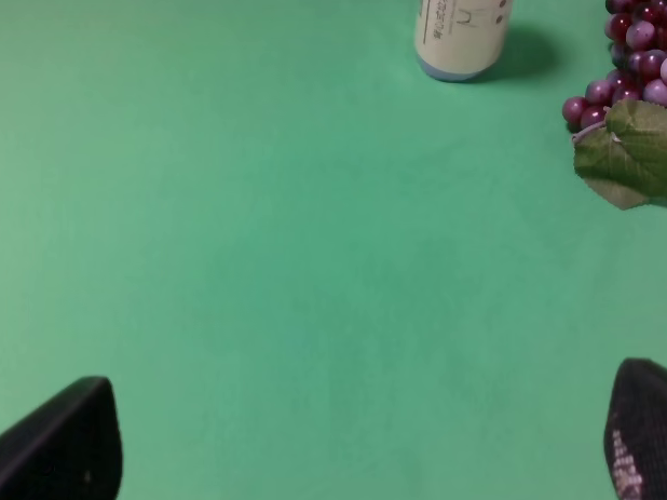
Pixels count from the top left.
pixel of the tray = not in view
can position in the image = [461, 31]
grapes pixel = [634, 95]
